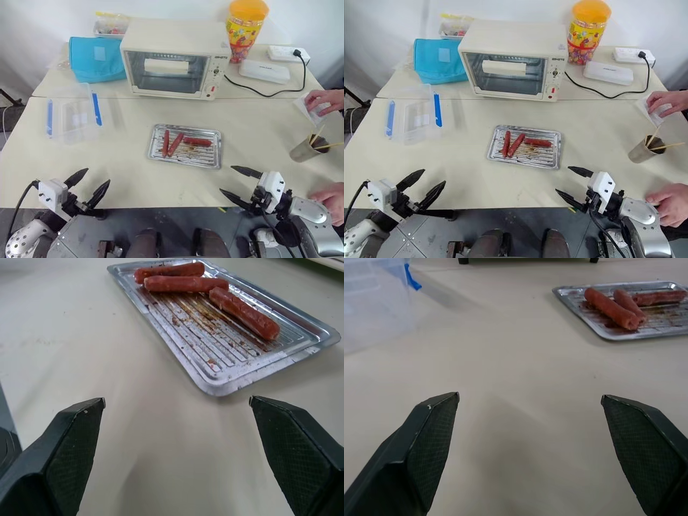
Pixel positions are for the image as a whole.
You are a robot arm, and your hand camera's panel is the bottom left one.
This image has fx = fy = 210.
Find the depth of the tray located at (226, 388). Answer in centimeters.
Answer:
approximately 14.0 cm
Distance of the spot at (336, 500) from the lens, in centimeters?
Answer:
approximately 5.5 cm
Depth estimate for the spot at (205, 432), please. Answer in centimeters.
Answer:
approximately 12.6 cm
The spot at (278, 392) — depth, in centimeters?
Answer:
approximately 15.0 cm
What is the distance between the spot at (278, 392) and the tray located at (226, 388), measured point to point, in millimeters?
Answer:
approximately 42 mm
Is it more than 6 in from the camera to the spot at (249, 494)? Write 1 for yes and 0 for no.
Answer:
0
